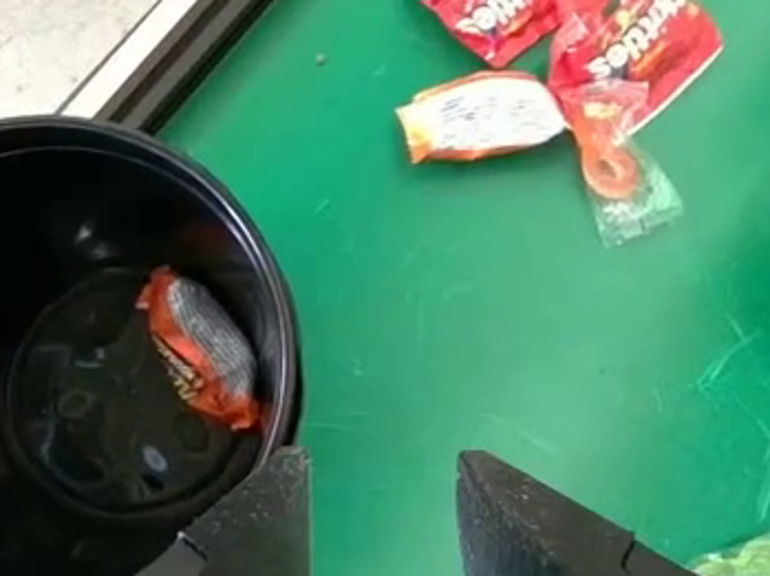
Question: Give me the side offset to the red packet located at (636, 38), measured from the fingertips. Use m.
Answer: 0.133 m to the right

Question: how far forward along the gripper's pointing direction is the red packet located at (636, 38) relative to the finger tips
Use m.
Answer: approximately 0.260 m

